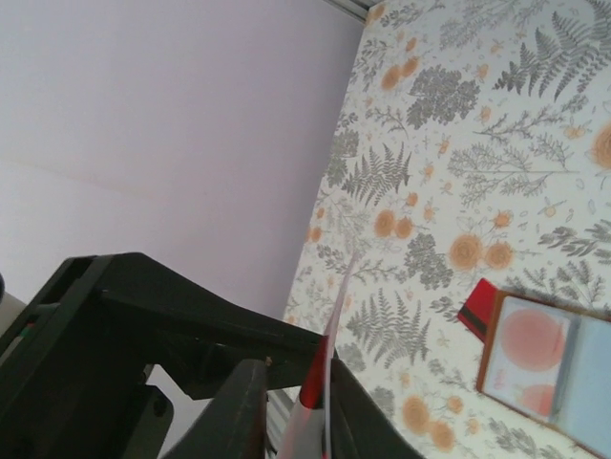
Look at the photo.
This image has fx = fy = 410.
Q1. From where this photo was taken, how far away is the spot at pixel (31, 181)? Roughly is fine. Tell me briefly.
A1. It's roughly 59 centimetres from the lens.

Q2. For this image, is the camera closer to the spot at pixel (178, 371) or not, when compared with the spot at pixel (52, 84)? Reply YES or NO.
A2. YES.

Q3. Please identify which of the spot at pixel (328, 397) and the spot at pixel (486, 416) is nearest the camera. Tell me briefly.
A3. The spot at pixel (328, 397) is nearer.

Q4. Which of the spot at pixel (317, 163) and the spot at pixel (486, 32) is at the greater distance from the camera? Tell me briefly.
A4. The spot at pixel (317, 163), by depth.

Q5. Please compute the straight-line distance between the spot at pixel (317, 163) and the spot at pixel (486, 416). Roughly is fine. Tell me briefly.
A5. It comes to 54 centimetres.

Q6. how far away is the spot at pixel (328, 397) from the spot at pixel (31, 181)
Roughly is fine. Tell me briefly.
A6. About 67 centimetres apart.

